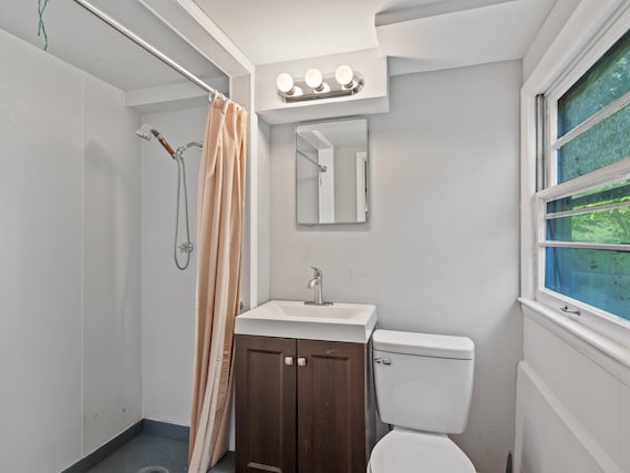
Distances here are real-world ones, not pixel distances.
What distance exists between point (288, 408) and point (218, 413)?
43cm

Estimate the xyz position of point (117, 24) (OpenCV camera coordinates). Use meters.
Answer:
(-0.71, -0.76, 1.24)

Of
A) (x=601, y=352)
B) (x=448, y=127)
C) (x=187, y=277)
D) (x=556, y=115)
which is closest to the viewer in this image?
(x=601, y=352)

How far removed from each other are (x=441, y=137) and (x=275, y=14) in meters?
1.06

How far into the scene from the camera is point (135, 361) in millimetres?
2378

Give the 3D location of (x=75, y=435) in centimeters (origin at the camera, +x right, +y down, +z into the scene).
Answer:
(-134, 112, 194)

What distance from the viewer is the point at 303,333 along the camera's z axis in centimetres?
166

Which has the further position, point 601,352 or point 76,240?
point 76,240

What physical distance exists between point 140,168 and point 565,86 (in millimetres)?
2504

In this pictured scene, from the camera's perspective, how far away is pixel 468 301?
73.0 inches

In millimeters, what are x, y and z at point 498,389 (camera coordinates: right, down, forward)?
(977, 812, 1801)

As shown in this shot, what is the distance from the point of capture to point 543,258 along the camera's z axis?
5.45 feet

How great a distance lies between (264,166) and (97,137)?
1.03m

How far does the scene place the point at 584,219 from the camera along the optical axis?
128 centimetres

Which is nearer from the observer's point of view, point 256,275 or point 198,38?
point 198,38

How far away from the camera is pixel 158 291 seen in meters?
2.40

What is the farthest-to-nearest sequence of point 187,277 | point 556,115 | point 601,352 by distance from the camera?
1. point 187,277
2. point 556,115
3. point 601,352

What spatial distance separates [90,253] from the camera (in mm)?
2080

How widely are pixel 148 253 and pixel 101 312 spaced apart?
1.58 ft

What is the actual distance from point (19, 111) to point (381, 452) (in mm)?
2296

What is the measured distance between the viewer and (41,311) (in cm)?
180

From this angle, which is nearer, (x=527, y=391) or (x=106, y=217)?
(x=527, y=391)

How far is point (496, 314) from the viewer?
1812mm
